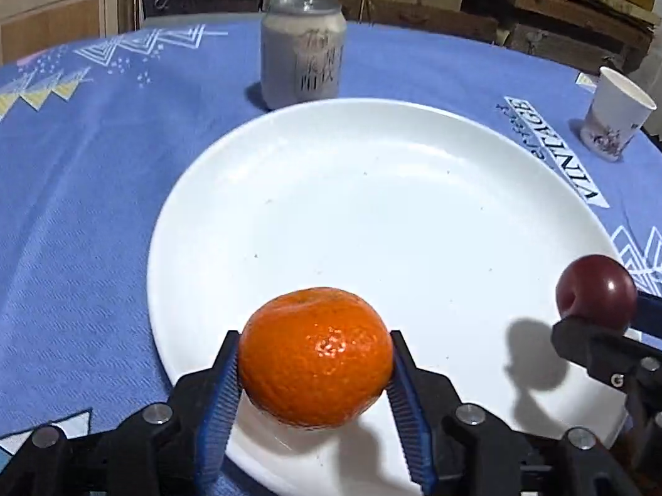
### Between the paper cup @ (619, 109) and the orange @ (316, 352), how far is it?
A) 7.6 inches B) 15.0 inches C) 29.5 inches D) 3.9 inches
B

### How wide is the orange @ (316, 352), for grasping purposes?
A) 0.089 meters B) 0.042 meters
B

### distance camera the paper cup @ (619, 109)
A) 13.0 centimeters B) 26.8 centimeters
B

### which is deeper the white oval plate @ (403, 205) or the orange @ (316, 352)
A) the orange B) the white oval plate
B

